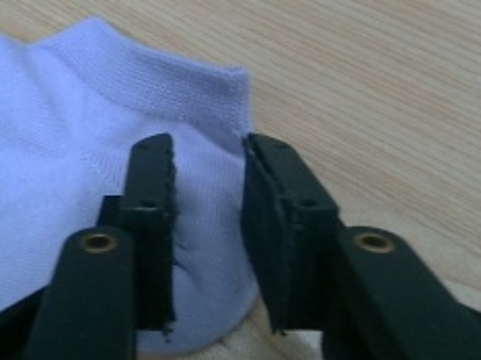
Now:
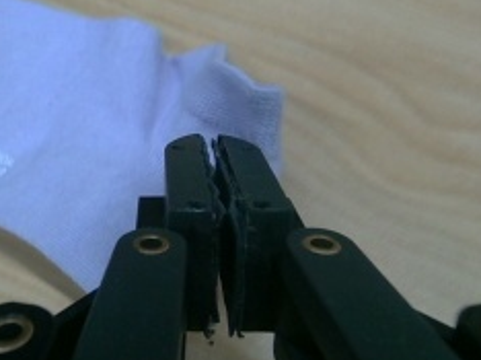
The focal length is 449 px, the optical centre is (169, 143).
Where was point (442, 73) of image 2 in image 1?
[392, 188]
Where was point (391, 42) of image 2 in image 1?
[331, 138]
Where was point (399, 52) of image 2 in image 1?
[340, 154]
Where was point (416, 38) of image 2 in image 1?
[362, 133]
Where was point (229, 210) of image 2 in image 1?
on the gripper
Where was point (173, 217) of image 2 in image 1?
on the gripper
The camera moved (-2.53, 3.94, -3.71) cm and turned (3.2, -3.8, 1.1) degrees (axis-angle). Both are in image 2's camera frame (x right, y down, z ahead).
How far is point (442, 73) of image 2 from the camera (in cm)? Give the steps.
Match in image 1: (392, 188)
Lens distortion: small
Corrected for the turn = (392, 188) rotated by (-3.2, 3.8, -1.1) degrees = (433, 211)
Disparity in y = 211 - 73 = 138 px
Pixels from centre = 211 - 143 = 68 px
Depth = (focal length * move down - pixels from centre * move ahead) / disparity = (449 * 3.94 - 68 * (-3.71)) / 138 = (1769.06 - (-252.28)) / 138 = 2021.34 / 138 = 14.6 cm
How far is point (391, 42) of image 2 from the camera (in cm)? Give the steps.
Match in image 1: (331, 138)
Lens distortion: small
Corrected for the turn = (331, 138) rotated by (-3.2, 3.8, -1.1) degrees = (366, 160)
Disparity in y = 160 - 42 = 118 px
Pixels from centre = 160 - 143 = 17 px
Depth = (focal length * move down - pixels from centre * move ahead) / disparity = (449 * 3.94 - 17 * (-3.71)) / 118 = (1769.06 - (-63.07)) / 118 = 1832.13 / 118 = 15.5 cm
